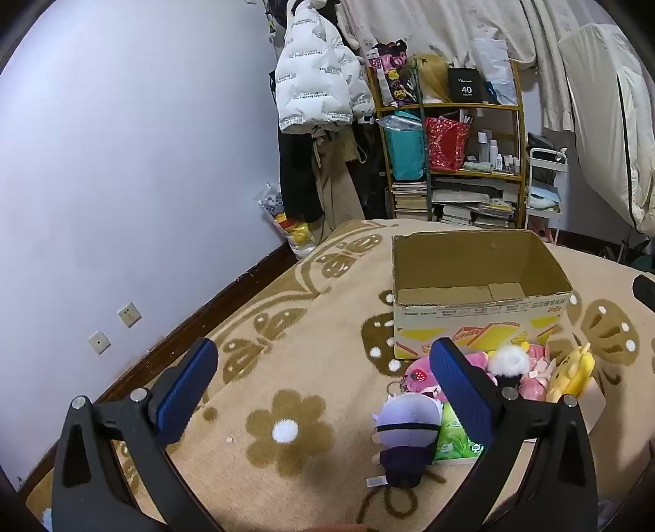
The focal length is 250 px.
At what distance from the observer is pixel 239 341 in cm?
42.5

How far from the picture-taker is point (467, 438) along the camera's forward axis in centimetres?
17.8

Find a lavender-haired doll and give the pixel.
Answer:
(405, 434)

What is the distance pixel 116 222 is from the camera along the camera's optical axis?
77.3 centimetres

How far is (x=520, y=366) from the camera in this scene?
21.6cm

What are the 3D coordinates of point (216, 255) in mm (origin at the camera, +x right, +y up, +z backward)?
(-538, 56, -1191)

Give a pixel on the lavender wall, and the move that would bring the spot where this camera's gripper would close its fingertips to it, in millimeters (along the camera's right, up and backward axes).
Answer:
(123,164), offset (-838, 464, -609)

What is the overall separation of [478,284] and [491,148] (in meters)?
0.96

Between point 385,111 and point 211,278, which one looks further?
point 211,278

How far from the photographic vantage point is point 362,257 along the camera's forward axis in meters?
0.55

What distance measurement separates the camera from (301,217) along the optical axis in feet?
4.16

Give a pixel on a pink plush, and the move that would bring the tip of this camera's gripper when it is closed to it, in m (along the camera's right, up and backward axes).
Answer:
[418, 375], offset (0.106, -0.086, -0.120)

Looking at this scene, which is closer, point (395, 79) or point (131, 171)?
point (131, 171)

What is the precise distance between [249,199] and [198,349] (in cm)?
129.1

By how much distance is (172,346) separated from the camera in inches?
40.15

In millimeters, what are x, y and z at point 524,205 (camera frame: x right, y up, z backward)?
(928, 285, -871)

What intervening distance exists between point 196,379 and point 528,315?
1.071 ft

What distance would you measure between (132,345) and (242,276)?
706 mm

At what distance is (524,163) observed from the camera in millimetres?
773

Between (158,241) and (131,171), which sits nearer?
(131,171)
